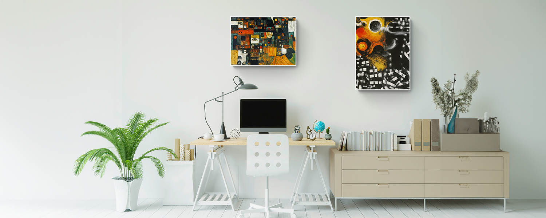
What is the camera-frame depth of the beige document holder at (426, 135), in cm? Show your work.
Opposite edges: (426, 119), (426, 151)
Real span parallel to the image plane: about 34.3 cm
Span in the image = 151 - 119 = 32 px
Focal length: about 280 px
Depth = focal length * real span / span in the image = 280 * 34.3 / 32 = 300.1 cm
